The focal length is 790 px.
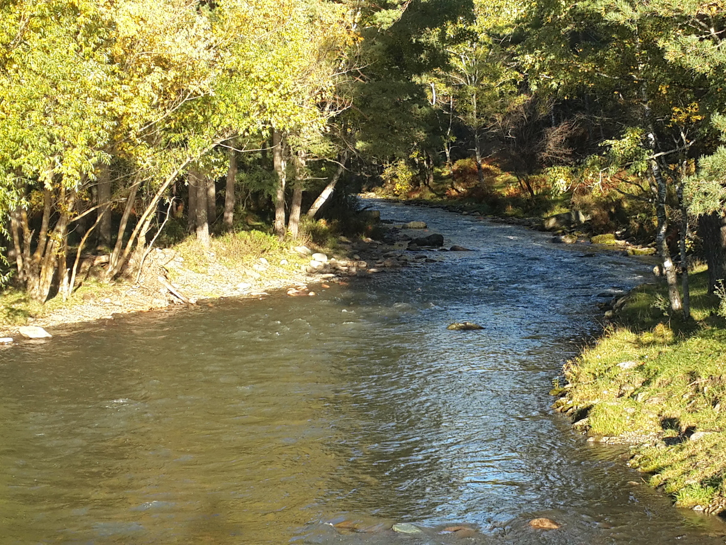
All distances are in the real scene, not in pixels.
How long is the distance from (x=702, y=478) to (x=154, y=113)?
15.5 m

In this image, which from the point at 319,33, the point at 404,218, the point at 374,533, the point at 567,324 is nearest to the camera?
the point at 374,533

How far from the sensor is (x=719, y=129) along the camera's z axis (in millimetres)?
12003

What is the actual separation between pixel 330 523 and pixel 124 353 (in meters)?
10.4

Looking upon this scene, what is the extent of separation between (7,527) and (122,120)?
1216 cm

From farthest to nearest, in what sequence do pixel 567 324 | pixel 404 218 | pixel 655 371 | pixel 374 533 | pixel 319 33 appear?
pixel 404 218 > pixel 319 33 > pixel 567 324 > pixel 655 371 > pixel 374 533

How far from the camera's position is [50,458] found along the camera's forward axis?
41.2 feet

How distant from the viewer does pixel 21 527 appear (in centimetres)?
1019

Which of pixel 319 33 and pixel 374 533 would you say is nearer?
pixel 374 533

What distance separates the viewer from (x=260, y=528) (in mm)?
9980

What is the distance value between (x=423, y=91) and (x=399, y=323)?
1557 centimetres

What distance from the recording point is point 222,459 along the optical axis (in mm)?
12322

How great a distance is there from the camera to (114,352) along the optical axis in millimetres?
19061

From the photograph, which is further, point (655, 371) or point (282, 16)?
point (282, 16)

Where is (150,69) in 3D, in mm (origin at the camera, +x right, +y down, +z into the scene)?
(-5548, -5287, 20782)

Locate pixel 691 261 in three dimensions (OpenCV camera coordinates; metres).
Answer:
(10.66, -0.34, 25.12)

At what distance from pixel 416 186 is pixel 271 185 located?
35.3m

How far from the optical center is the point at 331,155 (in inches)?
1267

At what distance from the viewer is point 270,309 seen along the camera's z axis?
24.0 meters

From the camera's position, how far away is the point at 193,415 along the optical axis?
14500 mm

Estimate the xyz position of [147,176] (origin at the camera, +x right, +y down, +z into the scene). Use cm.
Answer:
(-614, -273, 2267)

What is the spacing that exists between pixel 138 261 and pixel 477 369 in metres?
13.4
